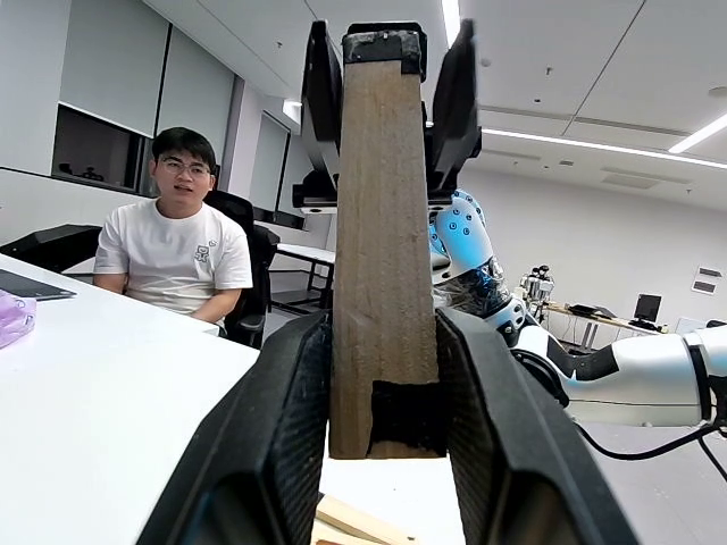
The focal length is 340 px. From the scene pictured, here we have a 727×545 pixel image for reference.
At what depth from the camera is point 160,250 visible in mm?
1236

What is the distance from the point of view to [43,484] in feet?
1.103

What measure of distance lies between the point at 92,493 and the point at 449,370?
1.444ft

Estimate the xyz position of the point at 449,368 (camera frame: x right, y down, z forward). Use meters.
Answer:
(0.016, 0.016, 0.076)

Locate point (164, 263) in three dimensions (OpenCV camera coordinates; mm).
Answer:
(-762, -113, 1242)

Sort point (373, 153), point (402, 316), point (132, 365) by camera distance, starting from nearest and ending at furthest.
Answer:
point (402, 316)
point (373, 153)
point (132, 365)

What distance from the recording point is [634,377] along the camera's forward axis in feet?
1.018

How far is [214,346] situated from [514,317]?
647 millimetres

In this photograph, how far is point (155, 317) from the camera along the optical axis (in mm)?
849

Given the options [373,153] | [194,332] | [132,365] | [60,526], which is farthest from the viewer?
[194,332]

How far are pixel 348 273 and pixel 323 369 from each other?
1.13 inches

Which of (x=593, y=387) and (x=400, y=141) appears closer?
(x=400, y=141)

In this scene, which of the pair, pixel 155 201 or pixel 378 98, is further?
pixel 155 201

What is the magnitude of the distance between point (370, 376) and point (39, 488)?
44.2 centimetres

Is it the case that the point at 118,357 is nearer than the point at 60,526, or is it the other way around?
the point at 60,526

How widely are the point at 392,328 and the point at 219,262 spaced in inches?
53.96

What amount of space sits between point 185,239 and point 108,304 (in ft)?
1.513

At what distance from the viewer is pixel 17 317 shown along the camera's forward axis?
1.910 feet

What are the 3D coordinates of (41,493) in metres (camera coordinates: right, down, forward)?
(-0.323, 0.191, 0.326)

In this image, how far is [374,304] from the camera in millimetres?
91

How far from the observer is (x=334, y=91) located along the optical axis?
13.4 centimetres

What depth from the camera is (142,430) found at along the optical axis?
45.1 cm

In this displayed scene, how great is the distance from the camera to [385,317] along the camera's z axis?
0.293 feet
